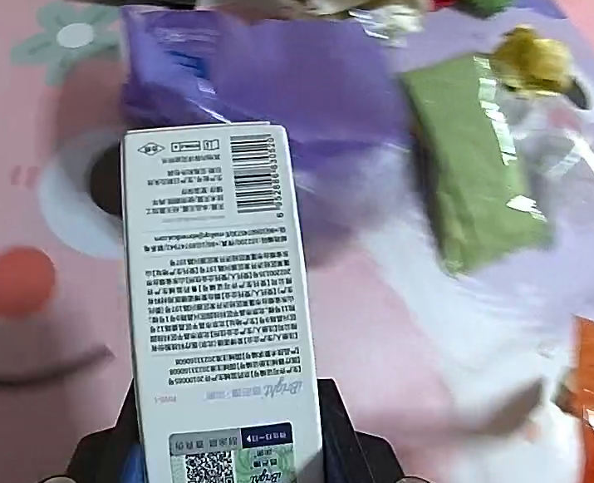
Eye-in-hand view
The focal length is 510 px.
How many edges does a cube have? Twelve edges
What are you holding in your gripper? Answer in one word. Box
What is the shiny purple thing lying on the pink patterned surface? It is a purple plastic package.
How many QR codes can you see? There is one QR code.
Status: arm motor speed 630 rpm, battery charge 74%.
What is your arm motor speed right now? 630 rpm
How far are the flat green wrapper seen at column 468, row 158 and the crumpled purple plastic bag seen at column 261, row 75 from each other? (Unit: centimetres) Estimated: 12.5 centimeters.
